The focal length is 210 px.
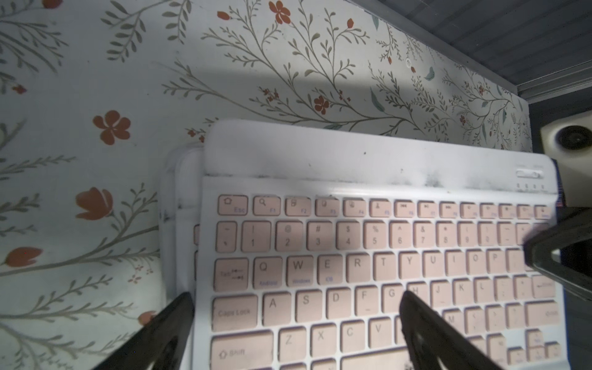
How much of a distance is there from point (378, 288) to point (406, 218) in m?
0.04

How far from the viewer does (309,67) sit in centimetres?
18.0

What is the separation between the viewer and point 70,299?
10.2 cm

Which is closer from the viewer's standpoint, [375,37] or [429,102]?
[375,37]

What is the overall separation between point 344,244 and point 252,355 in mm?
69

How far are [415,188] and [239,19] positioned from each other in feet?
0.54

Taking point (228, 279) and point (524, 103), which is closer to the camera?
point (228, 279)

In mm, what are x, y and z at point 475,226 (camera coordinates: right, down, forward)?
(114, 25, 131)

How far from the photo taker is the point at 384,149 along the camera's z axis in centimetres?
11.9

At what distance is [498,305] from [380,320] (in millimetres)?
80

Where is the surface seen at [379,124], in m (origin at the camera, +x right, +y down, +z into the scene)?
(0.088, -0.060, 0.218)

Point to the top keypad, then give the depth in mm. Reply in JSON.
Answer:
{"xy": [367, 256], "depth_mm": 115}

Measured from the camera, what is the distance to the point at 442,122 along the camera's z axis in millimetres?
280

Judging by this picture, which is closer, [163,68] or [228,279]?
[228,279]

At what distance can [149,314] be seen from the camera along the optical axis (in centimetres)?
11.6

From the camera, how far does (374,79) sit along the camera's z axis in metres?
0.22

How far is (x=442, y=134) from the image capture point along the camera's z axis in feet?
0.91

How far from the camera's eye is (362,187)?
0.11 m
